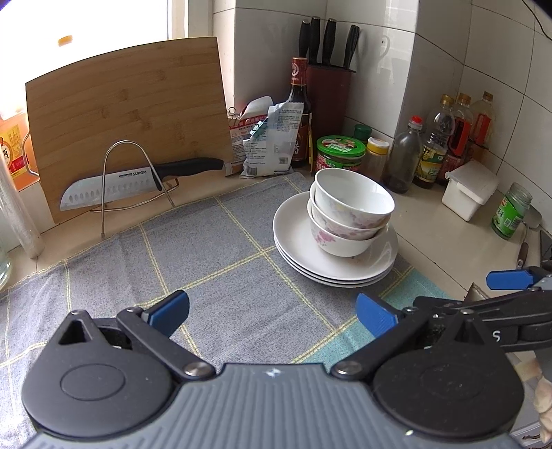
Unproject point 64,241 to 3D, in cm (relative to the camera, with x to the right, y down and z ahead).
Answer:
(-38.9, 1.8, 36.3)

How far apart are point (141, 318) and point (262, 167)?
45.1 cm

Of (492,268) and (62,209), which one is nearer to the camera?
(62,209)

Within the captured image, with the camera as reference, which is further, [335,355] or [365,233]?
[365,233]

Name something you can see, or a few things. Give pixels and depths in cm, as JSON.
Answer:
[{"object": "knife block", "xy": [327, 96], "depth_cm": 50.4}, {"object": "grey checked cloth", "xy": [207, 269], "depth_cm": 34.8}, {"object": "bamboo cutting board", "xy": [127, 114], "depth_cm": 33.8}]

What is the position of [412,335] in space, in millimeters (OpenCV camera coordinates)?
(49, 37, 76)

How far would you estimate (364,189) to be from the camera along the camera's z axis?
34.7cm

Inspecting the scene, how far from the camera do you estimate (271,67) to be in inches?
19.53

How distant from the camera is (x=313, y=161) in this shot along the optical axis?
0.53m

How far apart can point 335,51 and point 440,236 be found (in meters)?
0.48

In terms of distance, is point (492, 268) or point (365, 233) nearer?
point (365, 233)

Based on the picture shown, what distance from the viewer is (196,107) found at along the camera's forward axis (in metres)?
0.40

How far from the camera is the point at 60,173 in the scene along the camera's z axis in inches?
11.77

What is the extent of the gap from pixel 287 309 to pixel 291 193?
0.25 meters

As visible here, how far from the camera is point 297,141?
20.56 inches

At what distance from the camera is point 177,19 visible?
0.42 m

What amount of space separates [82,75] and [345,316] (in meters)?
0.53

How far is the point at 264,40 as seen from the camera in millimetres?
444
